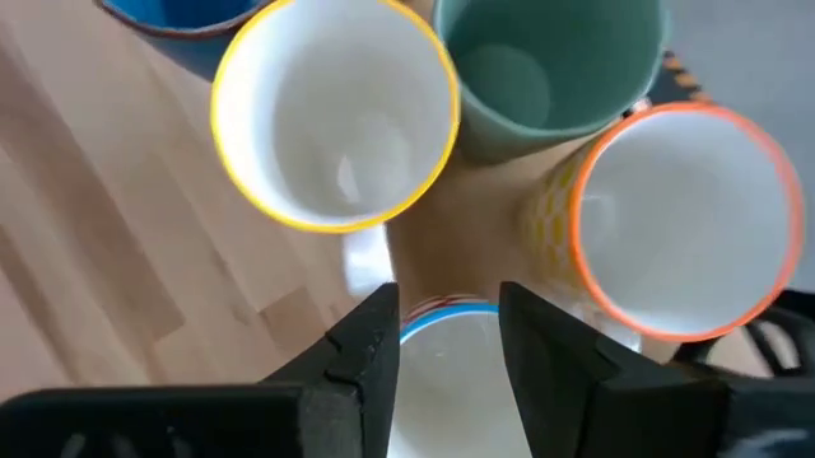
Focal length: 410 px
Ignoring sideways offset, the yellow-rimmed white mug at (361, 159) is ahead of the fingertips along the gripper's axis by 0.150 m.
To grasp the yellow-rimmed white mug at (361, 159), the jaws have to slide left.
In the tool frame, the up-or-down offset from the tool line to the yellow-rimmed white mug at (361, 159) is 0.009 m up.
